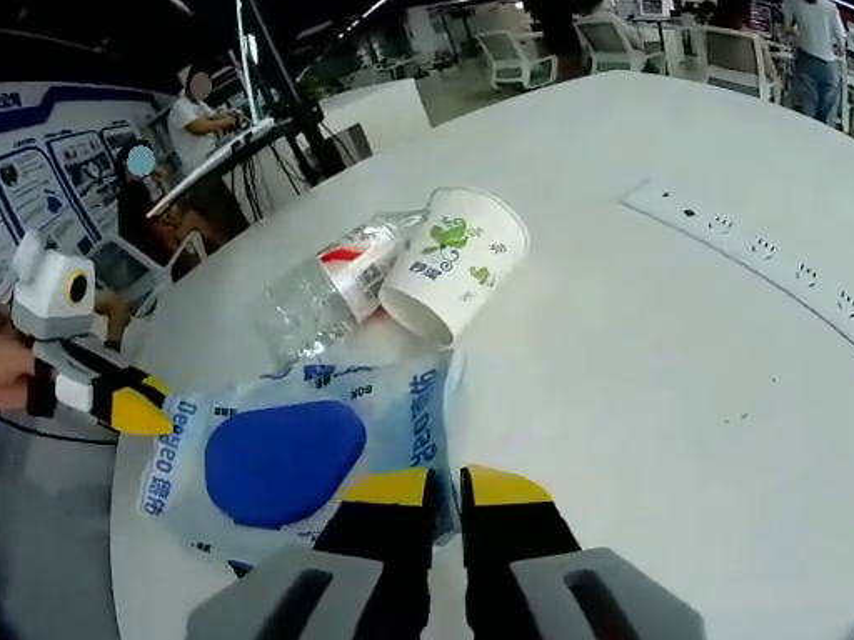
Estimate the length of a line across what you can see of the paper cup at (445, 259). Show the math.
Physical size: about 5.7 cm
Endpoints: (409, 240), (497, 288)
Size in the image = sqrt((497 - 409)^2 + (288 - 240)^2) = 100 px
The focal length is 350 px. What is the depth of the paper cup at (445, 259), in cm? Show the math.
Depth = focal length * physical size / size in the image = 350 * 5.7 / 100 = 19.9 cm
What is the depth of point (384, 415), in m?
0.167
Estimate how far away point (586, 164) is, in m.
0.329
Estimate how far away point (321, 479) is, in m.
0.140
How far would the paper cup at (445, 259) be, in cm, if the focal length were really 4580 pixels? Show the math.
Depth = focal length * physical size / size in the image = 4580 * 5.7 / 100 = 261.1 cm
